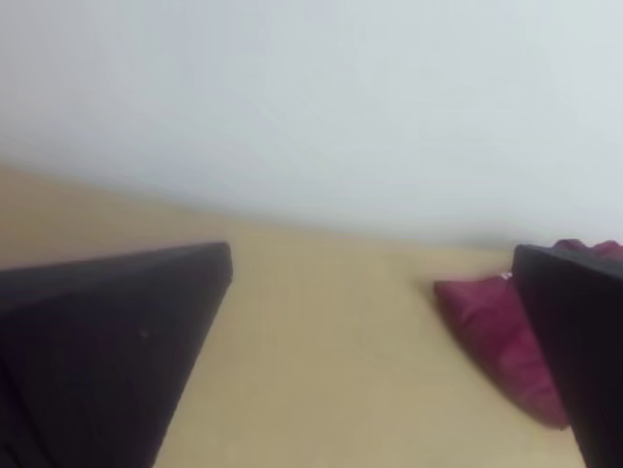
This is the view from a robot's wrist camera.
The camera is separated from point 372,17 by 0.576 metres.
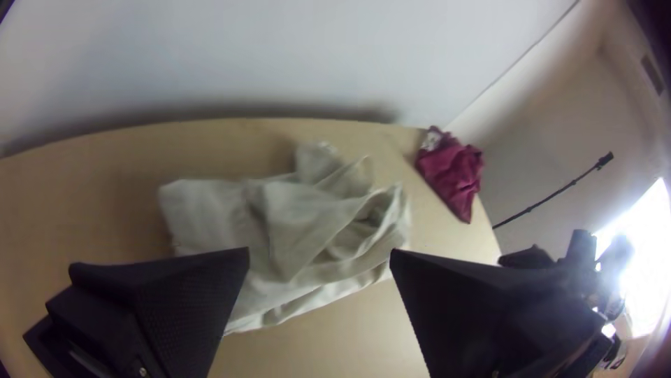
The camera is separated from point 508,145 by 1.250 metres.
